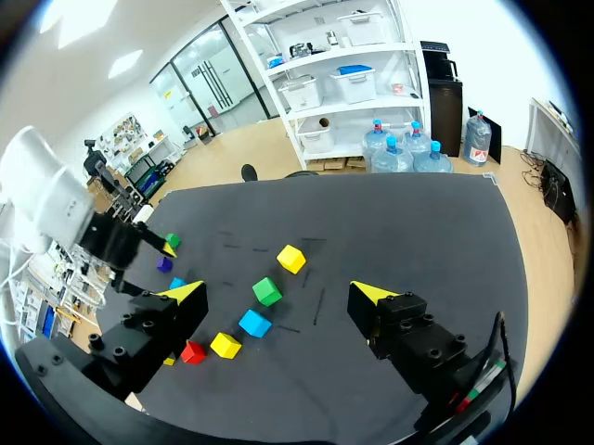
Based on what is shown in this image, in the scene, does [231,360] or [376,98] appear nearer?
[231,360]

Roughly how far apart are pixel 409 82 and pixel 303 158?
1243 millimetres

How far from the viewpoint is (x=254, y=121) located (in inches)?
137.43

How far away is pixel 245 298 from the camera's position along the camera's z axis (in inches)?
12.27

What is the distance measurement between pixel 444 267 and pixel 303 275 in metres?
0.23

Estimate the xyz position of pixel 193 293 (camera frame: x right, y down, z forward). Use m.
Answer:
(-0.046, 0.040, 0.087)

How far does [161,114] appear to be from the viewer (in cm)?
376.2

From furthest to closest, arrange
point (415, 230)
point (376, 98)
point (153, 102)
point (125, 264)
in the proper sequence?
point (153, 102) > point (376, 98) > point (415, 230) > point (125, 264)

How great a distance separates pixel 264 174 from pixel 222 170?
884 millimetres

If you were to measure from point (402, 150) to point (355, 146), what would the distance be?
1.874 feet

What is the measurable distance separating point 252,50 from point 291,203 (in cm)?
137.8

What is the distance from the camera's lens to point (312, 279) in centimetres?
29.4

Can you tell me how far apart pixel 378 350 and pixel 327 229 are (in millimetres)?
290

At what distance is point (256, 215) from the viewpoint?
449 millimetres

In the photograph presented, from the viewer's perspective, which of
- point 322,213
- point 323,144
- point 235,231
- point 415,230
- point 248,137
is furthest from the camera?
point 248,137

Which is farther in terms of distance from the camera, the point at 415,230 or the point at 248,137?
the point at 248,137

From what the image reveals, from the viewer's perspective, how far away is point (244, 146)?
9.571 ft

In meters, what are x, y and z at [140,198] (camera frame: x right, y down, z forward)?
(-2.762, -0.321, 3.045)

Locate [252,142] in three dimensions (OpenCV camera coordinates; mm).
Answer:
(-483, -1147, 2899)

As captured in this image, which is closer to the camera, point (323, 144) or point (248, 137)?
point (323, 144)

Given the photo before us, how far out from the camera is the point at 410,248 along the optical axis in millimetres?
258

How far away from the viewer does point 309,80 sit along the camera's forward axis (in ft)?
3.82

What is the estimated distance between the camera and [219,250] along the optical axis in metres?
0.42
